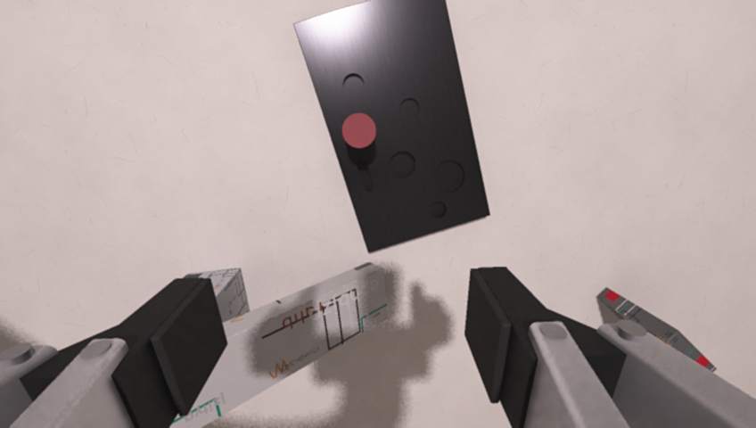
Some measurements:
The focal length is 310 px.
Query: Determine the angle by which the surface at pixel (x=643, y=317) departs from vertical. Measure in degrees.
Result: 0
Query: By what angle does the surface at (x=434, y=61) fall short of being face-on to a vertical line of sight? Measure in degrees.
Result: 0
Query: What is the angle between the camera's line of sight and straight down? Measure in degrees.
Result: 15
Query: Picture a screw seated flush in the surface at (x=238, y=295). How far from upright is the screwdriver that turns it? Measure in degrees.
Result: 90
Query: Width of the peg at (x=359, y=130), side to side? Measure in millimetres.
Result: 24
